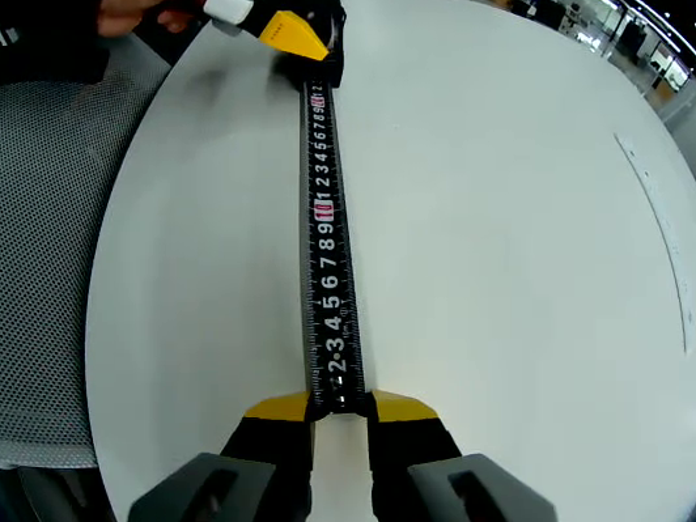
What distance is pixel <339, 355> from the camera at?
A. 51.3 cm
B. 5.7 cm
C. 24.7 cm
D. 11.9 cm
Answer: D.
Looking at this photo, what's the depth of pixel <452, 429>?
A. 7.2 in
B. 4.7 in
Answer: B.
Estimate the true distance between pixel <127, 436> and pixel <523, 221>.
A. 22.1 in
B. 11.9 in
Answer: B.
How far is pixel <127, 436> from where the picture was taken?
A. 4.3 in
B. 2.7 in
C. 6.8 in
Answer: A.
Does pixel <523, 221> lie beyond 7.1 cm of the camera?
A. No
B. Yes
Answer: B.
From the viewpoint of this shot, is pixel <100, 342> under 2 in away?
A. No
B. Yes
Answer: A.
